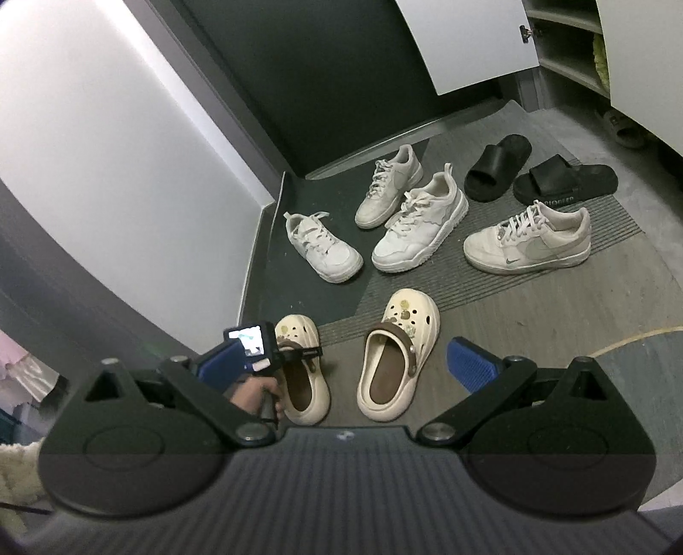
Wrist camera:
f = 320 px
Is the spot at pixel (377, 470) nearer the camera than the spot at pixel (169, 280) is?
(a) No
(b) Yes
Answer:
b
In this image, which is closer: the spot at pixel (501, 255) or the spot at pixel (469, 365)?
(a) the spot at pixel (469, 365)
(b) the spot at pixel (501, 255)
Answer:
a
Please tell me the depth of the spot at pixel (165, 495) as seen from the camera.
Answer:
0.034 m
is the spot at pixel (194, 67) further away than 0.4 m from cam
(a) Yes
(b) No
Answer:
a
How far from the camera would you say the spot at pixel (476, 103) is?
(a) 0.358 m
(b) 0.209 m
(c) 1.049 m
(d) 0.613 m
Answer:
c
